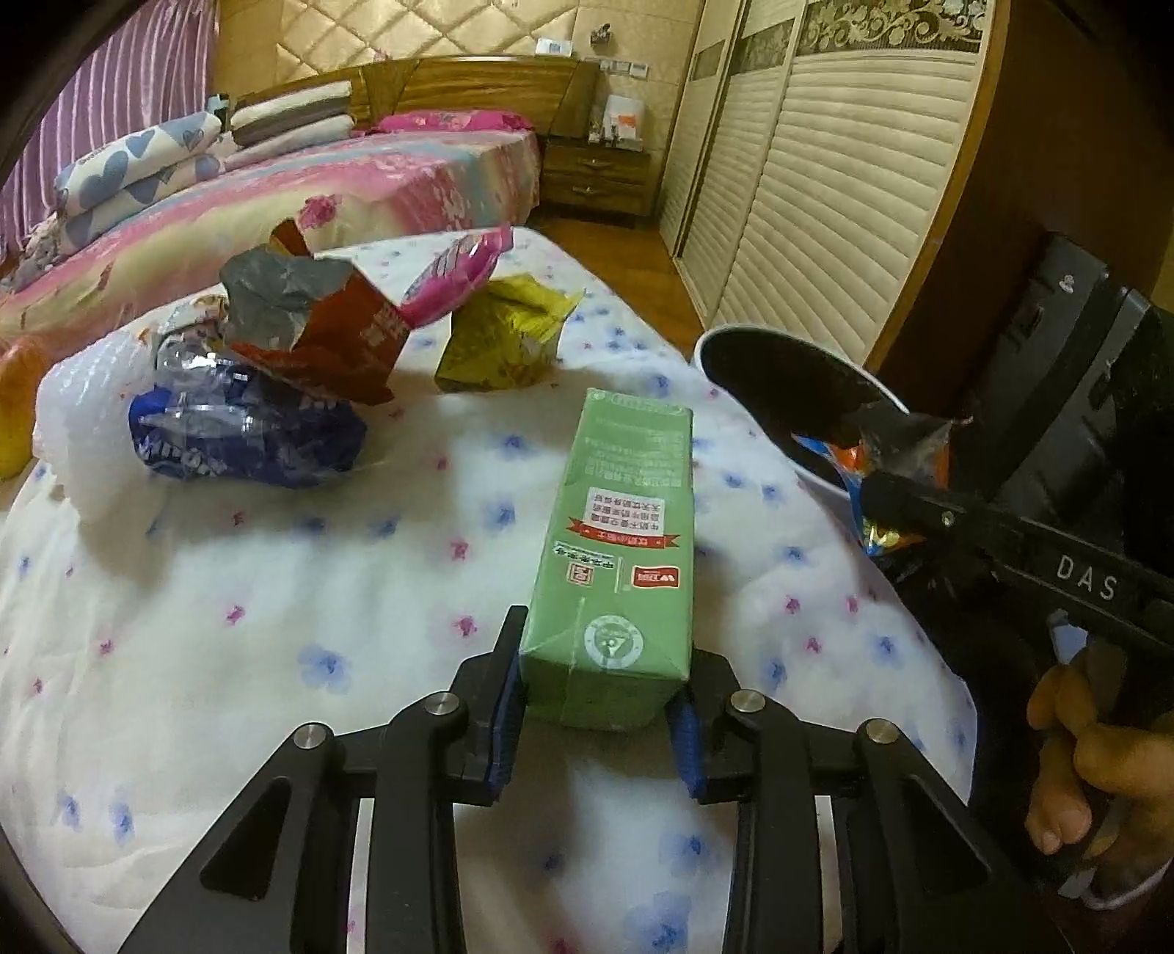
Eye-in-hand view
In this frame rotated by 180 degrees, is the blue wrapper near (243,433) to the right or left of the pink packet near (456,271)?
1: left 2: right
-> 2
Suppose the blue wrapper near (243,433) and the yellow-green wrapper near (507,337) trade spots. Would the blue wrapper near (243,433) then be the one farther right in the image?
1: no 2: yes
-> 2
